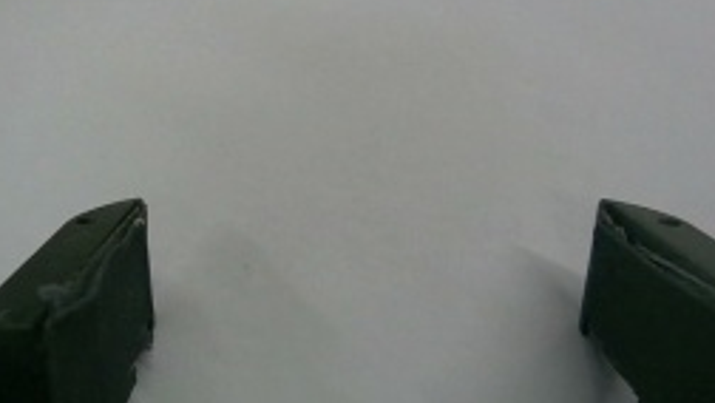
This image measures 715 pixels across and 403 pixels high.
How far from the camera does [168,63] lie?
0.133 metres

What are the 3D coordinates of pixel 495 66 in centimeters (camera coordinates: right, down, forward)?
(3.1, -3.0, 14.1)

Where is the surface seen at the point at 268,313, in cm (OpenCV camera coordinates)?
(-1.6, 2.0, 10.7)

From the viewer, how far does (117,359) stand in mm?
75

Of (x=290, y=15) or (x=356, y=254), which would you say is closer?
(x=356, y=254)

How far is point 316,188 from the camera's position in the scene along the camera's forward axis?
0.397ft

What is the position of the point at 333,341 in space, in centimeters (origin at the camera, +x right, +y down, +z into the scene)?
(-0.4, 2.4, 10.6)

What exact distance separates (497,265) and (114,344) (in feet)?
0.229

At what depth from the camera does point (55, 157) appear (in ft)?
0.388

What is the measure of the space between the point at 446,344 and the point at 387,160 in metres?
0.039

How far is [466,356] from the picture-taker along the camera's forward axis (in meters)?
0.107

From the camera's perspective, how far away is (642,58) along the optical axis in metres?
0.146

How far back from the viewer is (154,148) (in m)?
0.122

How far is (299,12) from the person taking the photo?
14.4 cm

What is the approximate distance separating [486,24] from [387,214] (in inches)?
2.31

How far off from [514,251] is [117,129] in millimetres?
82

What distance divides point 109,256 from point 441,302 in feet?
0.196

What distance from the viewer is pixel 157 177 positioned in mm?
118

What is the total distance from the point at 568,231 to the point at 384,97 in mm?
46

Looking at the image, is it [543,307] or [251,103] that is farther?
[251,103]
